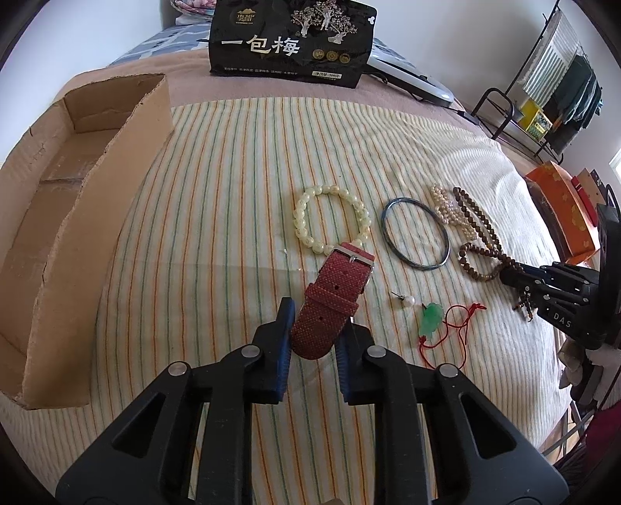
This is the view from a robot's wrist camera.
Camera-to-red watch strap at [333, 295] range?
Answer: About 9.3 centimeters.
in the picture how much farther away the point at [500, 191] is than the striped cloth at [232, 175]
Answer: About 9.9 centimeters.
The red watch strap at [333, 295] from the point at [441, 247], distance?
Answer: About 14.5 centimeters.
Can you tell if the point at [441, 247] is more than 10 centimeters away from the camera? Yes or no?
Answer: Yes.
